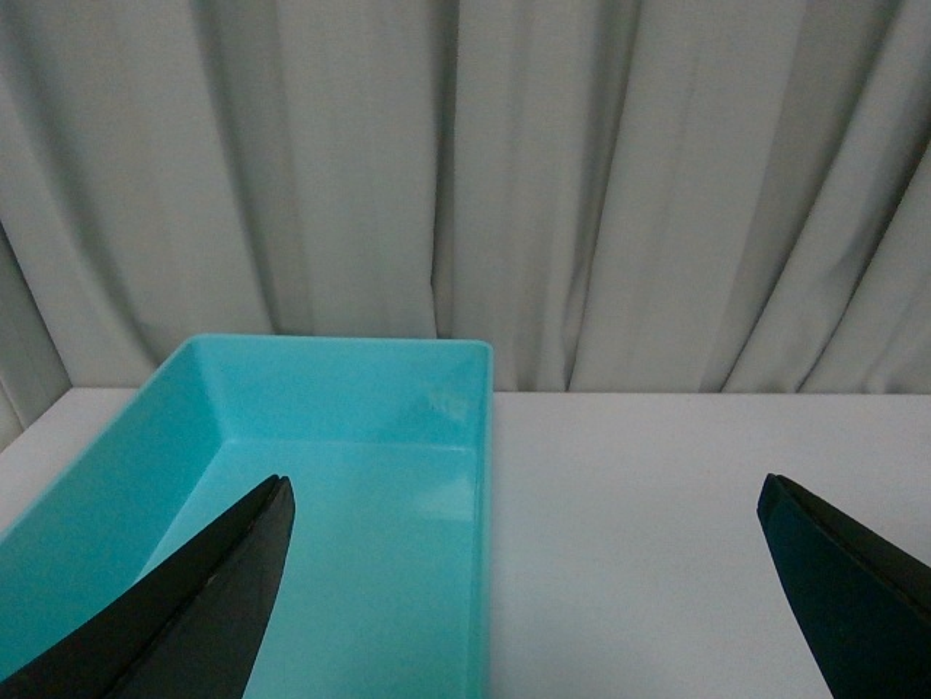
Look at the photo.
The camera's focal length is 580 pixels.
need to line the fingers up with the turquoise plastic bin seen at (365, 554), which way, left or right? Left
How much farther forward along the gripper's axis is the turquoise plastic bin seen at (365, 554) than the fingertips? 20.2 centimetres
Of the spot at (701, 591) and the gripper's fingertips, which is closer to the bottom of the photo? The spot at (701, 591)
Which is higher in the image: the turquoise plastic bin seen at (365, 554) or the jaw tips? The jaw tips
